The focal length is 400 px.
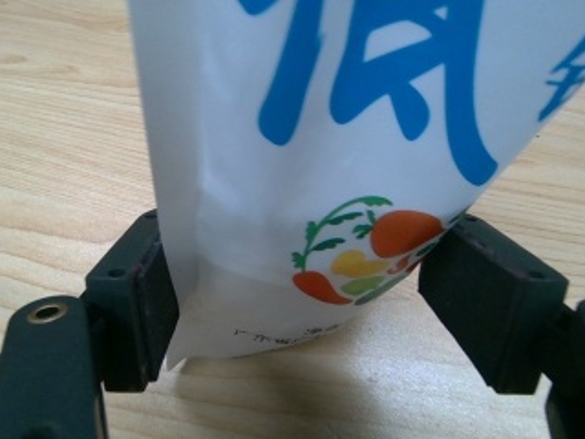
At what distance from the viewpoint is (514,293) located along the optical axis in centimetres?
7.2

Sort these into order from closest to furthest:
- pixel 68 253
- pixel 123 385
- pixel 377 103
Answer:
pixel 377 103 < pixel 123 385 < pixel 68 253

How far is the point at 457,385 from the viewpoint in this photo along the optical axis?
131mm

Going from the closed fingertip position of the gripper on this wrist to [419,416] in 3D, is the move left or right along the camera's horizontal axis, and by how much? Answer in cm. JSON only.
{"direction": "right", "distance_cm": 3.6}

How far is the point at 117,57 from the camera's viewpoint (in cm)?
24.4

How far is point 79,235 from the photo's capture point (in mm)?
158

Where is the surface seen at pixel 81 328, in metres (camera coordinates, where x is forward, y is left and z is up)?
(0.060, 0.033, -0.017)

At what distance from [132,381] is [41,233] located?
115 mm

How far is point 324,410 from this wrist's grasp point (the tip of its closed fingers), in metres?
0.054

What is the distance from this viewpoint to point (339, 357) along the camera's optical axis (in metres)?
0.134

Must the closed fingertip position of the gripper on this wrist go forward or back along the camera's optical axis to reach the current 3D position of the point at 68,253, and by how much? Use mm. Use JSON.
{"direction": "forward", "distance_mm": 40}

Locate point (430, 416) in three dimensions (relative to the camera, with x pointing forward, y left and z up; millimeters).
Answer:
(124, -42, -61)

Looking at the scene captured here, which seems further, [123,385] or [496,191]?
[496,191]

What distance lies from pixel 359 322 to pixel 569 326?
0.079 meters

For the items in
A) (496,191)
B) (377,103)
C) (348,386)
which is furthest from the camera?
(496,191)

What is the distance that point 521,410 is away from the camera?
12.7 cm

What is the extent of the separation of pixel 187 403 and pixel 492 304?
0.304ft

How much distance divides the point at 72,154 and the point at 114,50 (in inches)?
3.94

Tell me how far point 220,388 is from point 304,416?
0.027 meters

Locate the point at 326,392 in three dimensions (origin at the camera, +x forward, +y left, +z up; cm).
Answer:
(12.6, -1.1, -5.5)

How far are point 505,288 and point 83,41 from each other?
0.285 meters

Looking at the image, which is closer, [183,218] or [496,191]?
[183,218]

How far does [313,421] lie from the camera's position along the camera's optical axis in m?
0.121

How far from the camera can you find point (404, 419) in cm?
12.3

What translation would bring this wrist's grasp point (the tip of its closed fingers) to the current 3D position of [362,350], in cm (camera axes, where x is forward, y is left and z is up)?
(2.3, -2.0, -3.8)

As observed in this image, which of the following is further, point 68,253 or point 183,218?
point 68,253

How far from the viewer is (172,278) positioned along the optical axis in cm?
7.9
